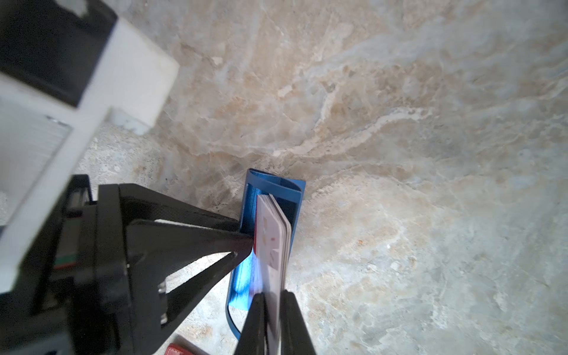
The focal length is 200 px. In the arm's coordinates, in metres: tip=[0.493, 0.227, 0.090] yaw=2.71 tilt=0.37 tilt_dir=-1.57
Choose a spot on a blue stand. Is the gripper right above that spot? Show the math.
Blue stand: pixel (245, 276)
Spot straight below the gripper: (285, 245)
Offset right in the picture ~ -0.029 m
Offset up in the picture ~ -0.019 m
Picture right, in the arm's axes = (cos(yaw), sin(yaw)) = (cos(2.71), sin(2.71)) = (-0.908, 0.418)
Picture up, in the arm's axes = (-sin(yaw), cos(yaw)) = (-0.418, -0.908)
Move = offset right * picture right + offset up * picture up = -0.029 * (-0.908, 0.418) + (-0.019) * (-0.418, -0.908) = (0.034, 0.005) m
Goal = tip + move = (0.493, 0.227) + (0.034, 0.005) = (0.527, 0.232) m
Length of the move = sqrt(0.034**2 + 0.005**2) = 0.034 m
Lined up (within 0.02 m)? 0.034 >= 0.02, so no
